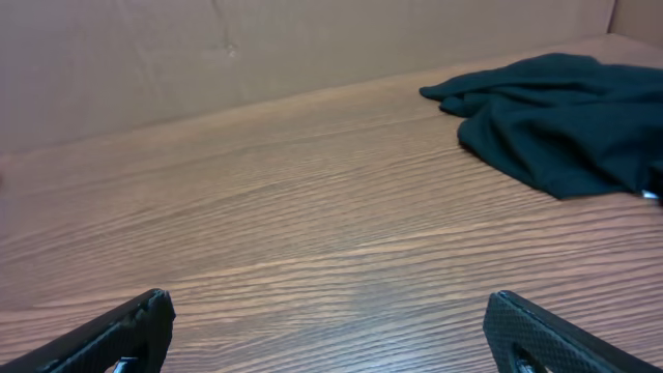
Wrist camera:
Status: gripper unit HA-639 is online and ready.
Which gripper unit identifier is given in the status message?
The status message gives the gripper unit identifier as HA-639.

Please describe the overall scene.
The photograph shows a brown surface with a wood-grain pattern, bordered at the back by a plain, upright panel. A dark teal cloth lies crumpled on the right side of the surface. Two dark gripper fingers extend into view from the lower corners, and the middle of the surface is empty.

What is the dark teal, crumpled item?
A piece of fabric.

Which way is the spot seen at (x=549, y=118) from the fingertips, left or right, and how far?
Right 21.0 centimeters

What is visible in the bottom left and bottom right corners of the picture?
The dark fingers of a gripper are visible in those corners.

